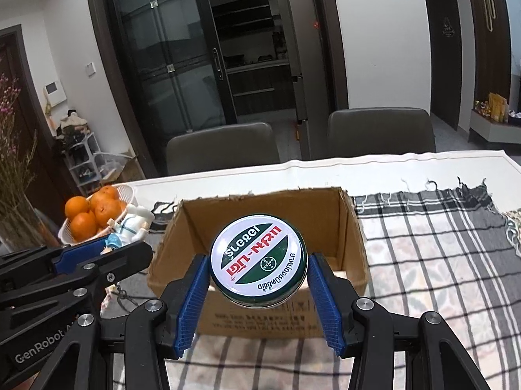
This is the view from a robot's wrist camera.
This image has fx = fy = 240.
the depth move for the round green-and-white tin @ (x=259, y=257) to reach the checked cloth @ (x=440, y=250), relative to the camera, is farther
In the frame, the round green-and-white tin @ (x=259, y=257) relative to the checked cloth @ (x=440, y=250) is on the left.
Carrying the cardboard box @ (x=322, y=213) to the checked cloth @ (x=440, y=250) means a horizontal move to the right in the frame.
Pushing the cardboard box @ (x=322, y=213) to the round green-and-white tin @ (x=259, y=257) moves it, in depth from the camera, closer
